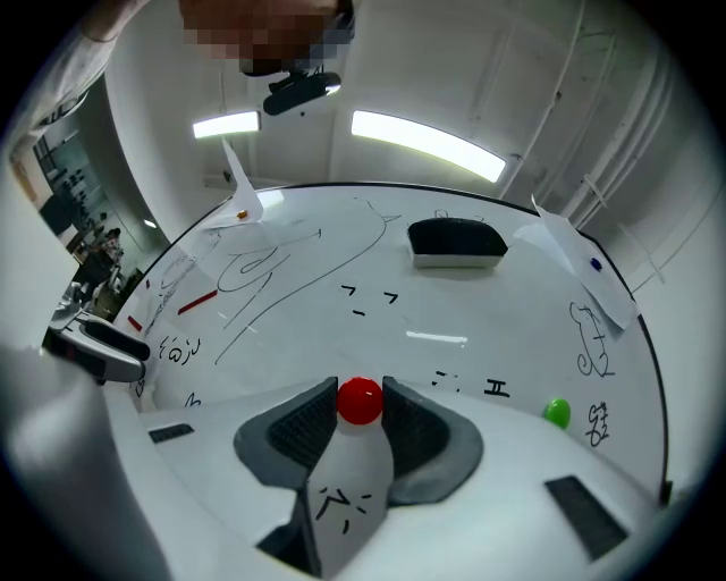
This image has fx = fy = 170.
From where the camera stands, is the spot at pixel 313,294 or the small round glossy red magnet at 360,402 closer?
small round glossy red magnet at 360,402

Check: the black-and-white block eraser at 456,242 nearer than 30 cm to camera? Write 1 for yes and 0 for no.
1

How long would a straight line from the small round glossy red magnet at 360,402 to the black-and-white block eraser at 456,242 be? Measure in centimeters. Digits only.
17.9

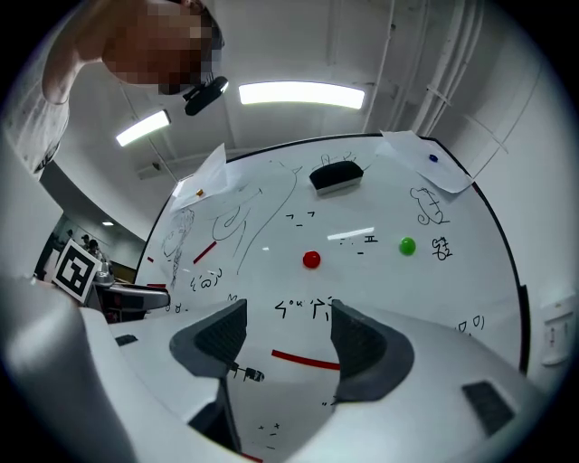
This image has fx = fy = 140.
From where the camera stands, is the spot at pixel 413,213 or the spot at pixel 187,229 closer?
spot at pixel 413,213

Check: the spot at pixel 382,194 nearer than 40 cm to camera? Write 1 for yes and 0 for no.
1

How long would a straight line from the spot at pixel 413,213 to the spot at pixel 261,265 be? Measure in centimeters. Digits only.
32.3

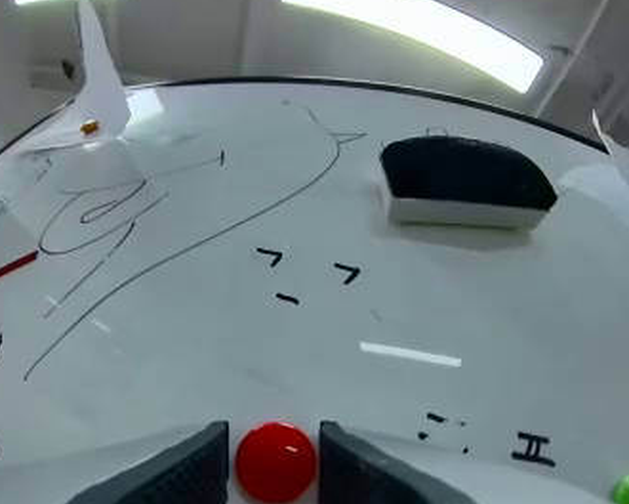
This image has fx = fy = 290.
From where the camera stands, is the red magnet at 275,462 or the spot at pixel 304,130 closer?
red magnet at 275,462

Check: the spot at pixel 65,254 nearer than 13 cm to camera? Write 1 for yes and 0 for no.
0

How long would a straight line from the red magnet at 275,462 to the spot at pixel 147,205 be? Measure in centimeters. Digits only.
19.8

